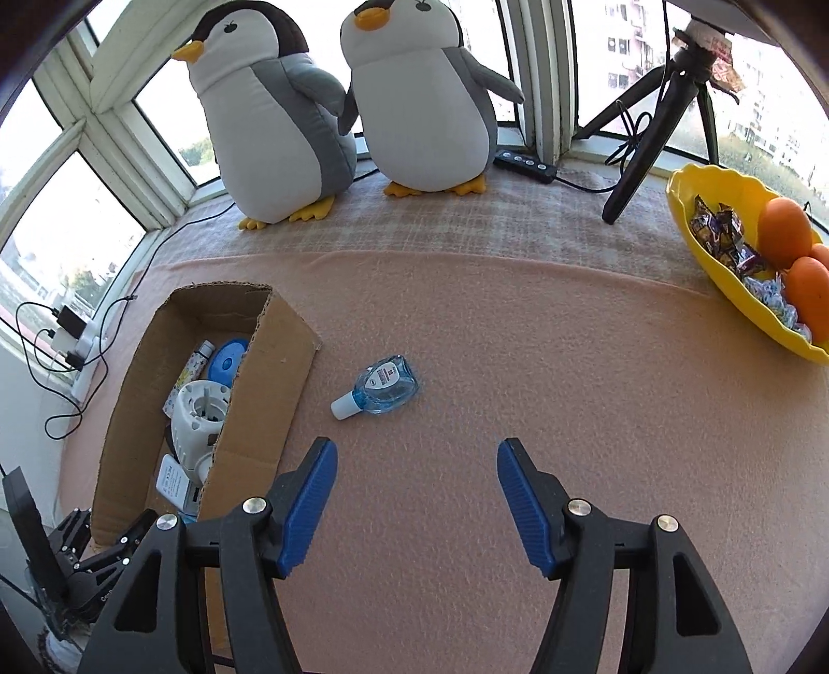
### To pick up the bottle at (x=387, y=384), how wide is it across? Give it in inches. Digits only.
1.1

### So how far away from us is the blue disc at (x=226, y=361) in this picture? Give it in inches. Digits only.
8.7

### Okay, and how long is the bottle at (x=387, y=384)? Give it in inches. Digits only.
2.2

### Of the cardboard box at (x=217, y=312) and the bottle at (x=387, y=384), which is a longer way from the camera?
cardboard box

